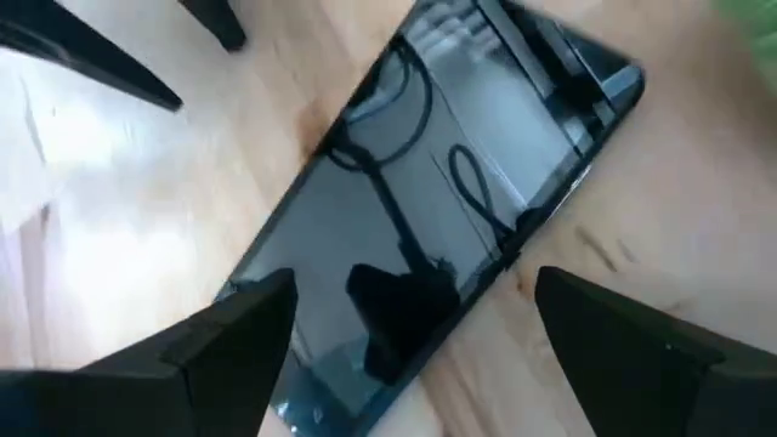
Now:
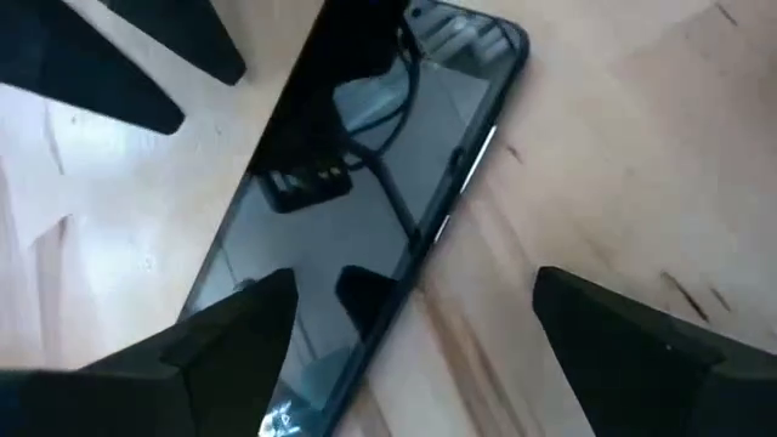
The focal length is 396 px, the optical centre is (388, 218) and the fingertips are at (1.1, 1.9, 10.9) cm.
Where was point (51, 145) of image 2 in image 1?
[32, 131]
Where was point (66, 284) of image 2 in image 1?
[49, 280]
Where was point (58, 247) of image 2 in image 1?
[41, 239]
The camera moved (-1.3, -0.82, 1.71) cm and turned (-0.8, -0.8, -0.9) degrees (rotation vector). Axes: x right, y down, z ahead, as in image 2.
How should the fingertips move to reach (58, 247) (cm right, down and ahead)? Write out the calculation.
In image 1: (41, 239)
Lens distortion: small
With the camera's turn undone = (41, 239) rotated by (0.8, 0.8, 0.9) degrees = (51, 228)
Shift in y = 228 - 247 = -19 px
Pixels from centre = 228 - 218 = 10 px
Depth = (focal length × move down - pixels from centre × move ahead) / shift = (396 × (-0.82) - 10 × 1.71) / (-19) = (-324.72 - 17.1) / (-19) = -341.82 / (-19) = 18.0 cm
Right of the camera ≈ -15.2 cm
Down from the camera ≈ 1.3 cm
Offset = (right, down, depth) - fingertips = (-15.2, 1.3, 18.0) - (1.1, 1.9, 10.9) = (-16.3, -0.6, 7.1) cm
Would closing now pinch that exact spot? no
